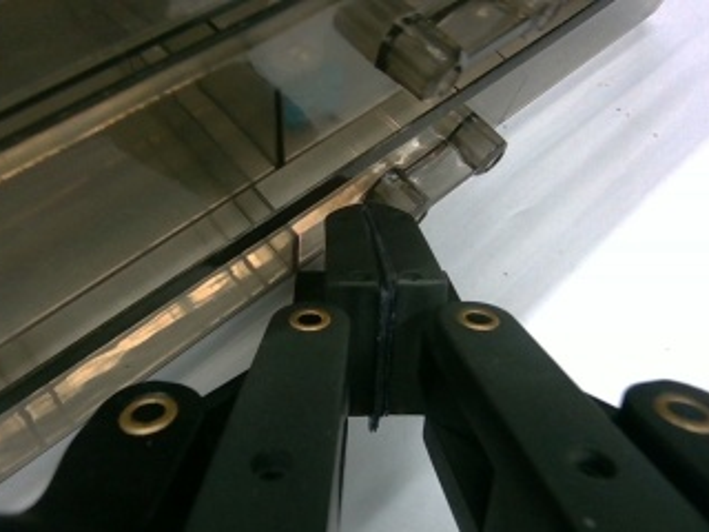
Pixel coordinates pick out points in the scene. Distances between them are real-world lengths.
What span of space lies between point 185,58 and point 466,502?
70 millimetres

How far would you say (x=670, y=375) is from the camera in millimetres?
119

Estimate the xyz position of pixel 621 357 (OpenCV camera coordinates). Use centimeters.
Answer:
(6.5, 2.2, 11.9)

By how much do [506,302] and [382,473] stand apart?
0.05 m

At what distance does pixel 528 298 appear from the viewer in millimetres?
123

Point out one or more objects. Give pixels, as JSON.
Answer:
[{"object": "drawer box", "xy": [85, 222]}]

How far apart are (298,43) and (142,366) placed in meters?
0.07

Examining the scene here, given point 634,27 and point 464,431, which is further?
point 634,27

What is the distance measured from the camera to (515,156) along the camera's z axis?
0.14 metres

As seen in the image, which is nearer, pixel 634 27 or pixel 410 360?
pixel 410 360

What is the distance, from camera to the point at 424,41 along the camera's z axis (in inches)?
2.93

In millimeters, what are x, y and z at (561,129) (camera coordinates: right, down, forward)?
(62, -41, 147)

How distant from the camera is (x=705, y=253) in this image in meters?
0.14

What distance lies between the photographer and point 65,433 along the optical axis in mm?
87

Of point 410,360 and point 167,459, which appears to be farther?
point 410,360

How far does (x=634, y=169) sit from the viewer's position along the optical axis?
14.5cm

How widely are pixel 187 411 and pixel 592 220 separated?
0.12 metres

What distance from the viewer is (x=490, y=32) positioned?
0.269 feet
